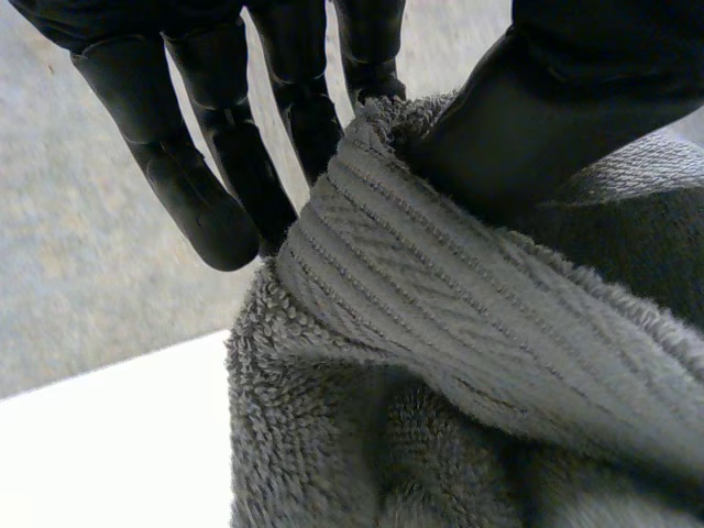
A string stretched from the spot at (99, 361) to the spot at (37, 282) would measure 0.127 metres.
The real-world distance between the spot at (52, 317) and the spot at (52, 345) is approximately 0.038 metres.
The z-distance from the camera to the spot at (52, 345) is 0.552 metres.
